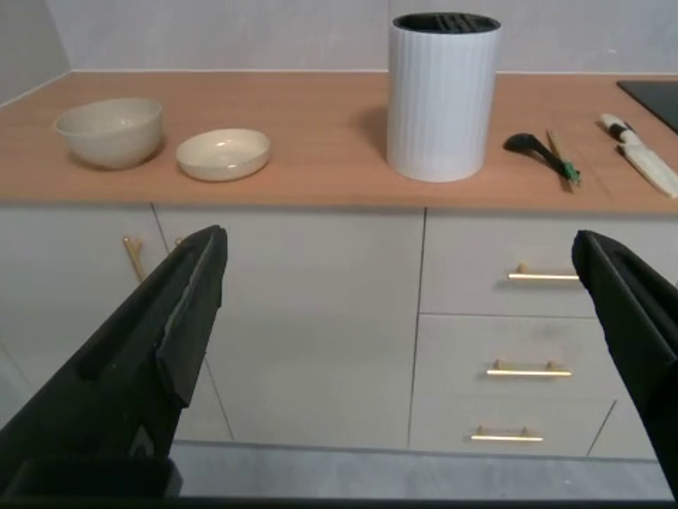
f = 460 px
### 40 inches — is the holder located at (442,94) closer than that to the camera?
yes

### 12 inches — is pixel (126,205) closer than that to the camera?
no

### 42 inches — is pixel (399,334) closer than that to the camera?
yes

